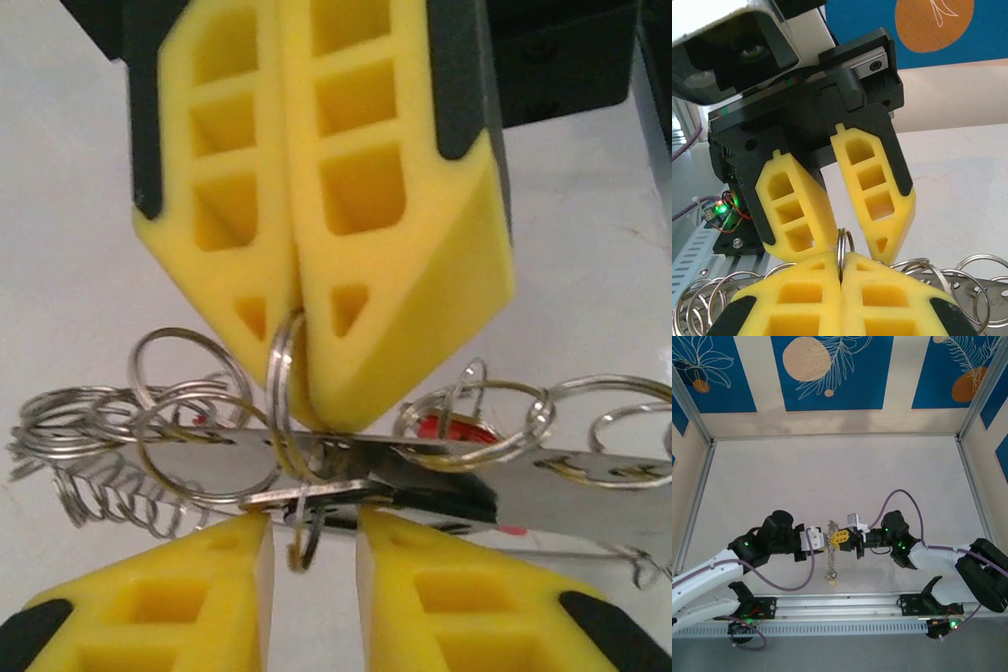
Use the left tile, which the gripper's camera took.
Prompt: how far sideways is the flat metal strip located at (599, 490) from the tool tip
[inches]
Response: Right by 1.9 in

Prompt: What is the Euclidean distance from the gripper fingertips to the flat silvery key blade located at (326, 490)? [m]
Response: 0.009 m

